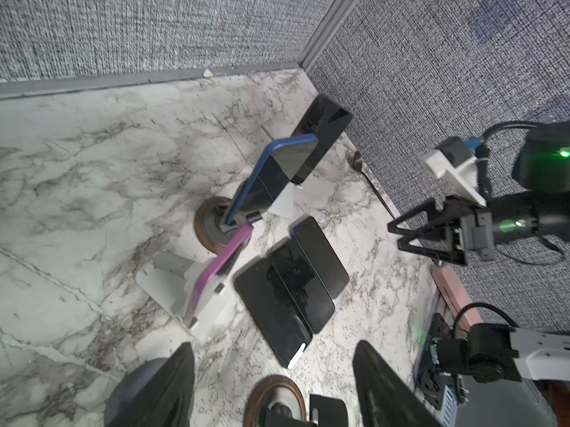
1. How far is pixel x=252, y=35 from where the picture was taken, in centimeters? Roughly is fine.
around 55 cm
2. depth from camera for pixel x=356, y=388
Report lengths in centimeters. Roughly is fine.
around 8 cm
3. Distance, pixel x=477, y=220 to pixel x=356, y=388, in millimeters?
around 307 mm
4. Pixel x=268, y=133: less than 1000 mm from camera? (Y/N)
Y
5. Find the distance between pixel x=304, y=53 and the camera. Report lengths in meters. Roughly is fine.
around 0.74 m
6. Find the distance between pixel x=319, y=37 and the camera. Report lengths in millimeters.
around 708 mm
